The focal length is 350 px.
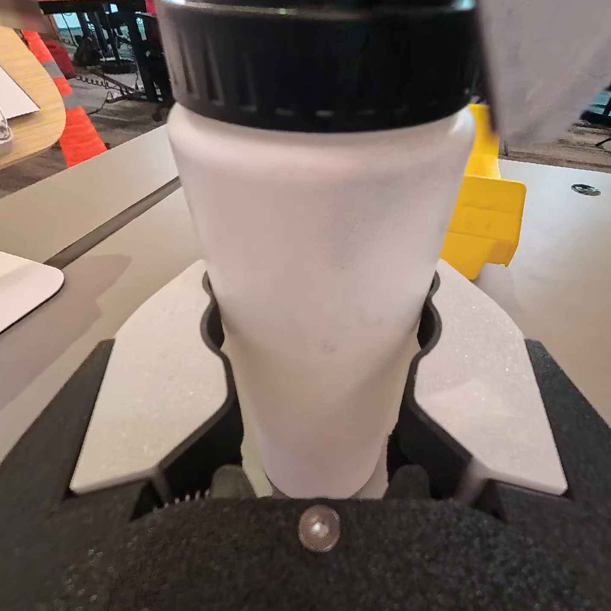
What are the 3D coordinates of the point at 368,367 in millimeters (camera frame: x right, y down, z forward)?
(19, 18, 101)

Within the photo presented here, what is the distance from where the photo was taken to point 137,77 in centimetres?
366.0

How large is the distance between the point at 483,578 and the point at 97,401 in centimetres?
7.4

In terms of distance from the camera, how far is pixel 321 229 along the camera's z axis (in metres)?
0.066

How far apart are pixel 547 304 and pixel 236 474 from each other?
12.50 inches

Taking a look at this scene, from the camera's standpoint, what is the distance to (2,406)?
0.234 metres

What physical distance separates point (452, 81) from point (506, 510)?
71mm

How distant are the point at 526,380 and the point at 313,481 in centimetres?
10.7

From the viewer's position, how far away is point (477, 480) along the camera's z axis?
0.199ft

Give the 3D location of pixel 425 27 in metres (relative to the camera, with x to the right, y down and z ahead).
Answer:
(0.018, -0.041, 0.048)

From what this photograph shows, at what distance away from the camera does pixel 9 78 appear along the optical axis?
242 millimetres

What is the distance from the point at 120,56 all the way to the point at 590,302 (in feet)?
17.560

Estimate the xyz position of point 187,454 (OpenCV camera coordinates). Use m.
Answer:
(-0.021, 0.027, 0.066)

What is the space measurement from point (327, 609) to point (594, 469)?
5.0 centimetres

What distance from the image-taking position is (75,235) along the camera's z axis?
37.5 centimetres

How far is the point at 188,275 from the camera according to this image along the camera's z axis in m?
0.115

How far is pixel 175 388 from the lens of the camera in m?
0.077

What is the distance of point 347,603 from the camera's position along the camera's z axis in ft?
0.144
